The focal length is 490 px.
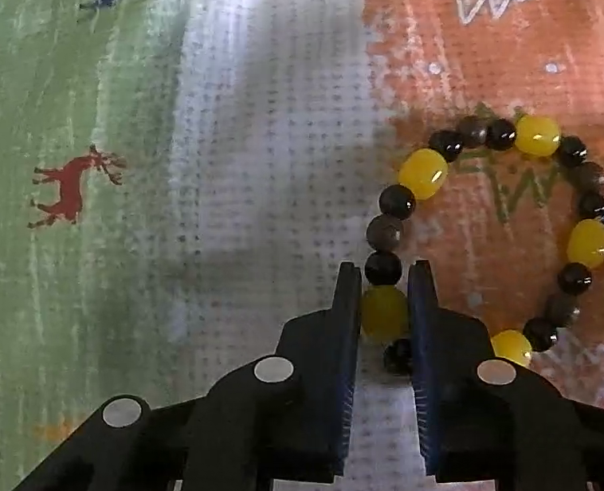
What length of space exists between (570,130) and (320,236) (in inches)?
3.34

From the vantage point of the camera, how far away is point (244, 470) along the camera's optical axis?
59 millimetres

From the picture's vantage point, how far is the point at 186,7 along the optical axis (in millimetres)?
159

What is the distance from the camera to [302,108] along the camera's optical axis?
143 mm

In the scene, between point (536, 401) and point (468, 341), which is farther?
point (468, 341)

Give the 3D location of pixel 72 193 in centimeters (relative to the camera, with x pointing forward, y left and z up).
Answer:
(14.7, 7.6, 1.4)

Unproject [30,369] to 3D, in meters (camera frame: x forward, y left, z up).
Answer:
(0.136, 0.087, -0.042)

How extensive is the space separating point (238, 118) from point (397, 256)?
0.063 meters

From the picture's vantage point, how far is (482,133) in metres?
0.134

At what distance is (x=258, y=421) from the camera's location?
0.069 meters

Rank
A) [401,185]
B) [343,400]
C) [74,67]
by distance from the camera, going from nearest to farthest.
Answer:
[343,400] < [401,185] < [74,67]

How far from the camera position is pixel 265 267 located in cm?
13.4

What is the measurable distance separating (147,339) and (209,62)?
0.291 ft

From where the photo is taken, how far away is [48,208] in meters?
0.148

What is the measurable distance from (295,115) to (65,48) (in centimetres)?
9.9

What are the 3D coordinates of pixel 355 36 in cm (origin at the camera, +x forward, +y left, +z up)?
(14.9, -1.6, 6.8)

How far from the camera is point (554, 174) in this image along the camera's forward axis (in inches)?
5.16

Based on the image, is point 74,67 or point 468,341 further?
point 74,67

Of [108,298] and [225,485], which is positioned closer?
[225,485]

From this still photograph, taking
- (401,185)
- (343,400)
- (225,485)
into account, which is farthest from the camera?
(401,185)

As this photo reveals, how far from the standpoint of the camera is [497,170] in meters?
0.134

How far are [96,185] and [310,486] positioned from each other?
0.108 metres

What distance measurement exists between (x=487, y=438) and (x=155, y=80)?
0.142 meters
